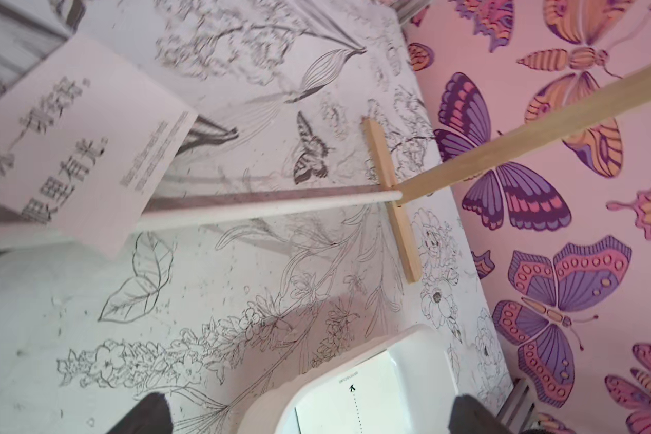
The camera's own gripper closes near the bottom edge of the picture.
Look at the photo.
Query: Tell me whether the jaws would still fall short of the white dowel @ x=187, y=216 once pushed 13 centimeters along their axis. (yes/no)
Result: yes
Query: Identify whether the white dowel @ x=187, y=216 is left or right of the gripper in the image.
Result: left
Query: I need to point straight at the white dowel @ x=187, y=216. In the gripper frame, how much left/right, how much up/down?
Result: left by 9.8 centimeters, down by 3.3 centimeters
